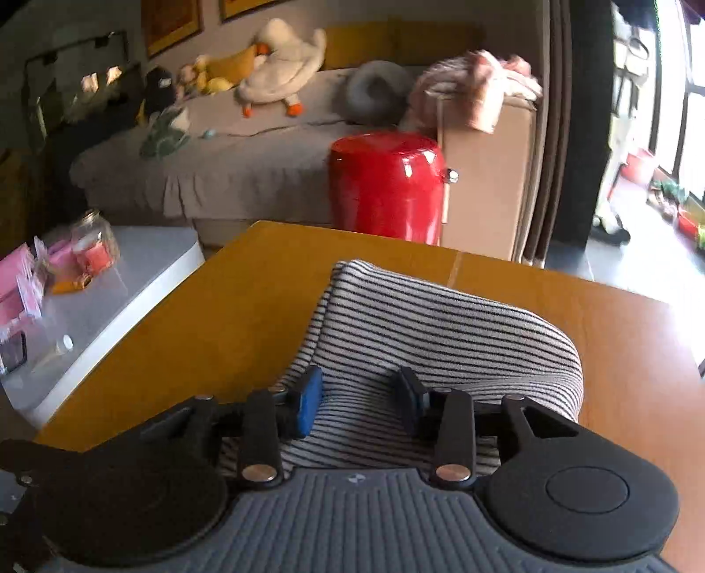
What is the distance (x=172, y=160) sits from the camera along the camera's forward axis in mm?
1257

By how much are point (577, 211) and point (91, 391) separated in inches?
61.11

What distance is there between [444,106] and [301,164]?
476 mm

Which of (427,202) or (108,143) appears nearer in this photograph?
(427,202)

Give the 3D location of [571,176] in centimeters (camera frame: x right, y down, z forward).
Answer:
(84.1, -48.4, 102.0)

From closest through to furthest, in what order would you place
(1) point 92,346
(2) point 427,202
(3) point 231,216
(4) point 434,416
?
(4) point 434,416
(1) point 92,346
(2) point 427,202
(3) point 231,216

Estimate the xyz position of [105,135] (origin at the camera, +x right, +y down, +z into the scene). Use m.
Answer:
(-1.853, -1.217, 1.650)

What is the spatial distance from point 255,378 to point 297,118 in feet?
5.007

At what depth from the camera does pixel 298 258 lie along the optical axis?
0.344m

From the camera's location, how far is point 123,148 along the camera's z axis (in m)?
1.585

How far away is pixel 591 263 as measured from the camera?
1.184m

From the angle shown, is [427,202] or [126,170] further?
[126,170]

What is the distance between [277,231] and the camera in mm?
396

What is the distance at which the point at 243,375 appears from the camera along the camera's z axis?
0.228 metres

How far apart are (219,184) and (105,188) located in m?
1.085

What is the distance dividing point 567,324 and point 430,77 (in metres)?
0.755

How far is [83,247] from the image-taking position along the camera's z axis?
562mm

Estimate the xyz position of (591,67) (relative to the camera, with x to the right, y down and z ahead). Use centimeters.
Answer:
(83.1, -82.5, 70.8)

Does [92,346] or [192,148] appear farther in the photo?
[192,148]

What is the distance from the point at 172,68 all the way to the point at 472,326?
8.747 feet

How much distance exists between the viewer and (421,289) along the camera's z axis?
152mm

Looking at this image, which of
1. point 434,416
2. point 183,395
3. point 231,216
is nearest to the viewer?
point 434,416

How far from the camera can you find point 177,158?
4.151 ft
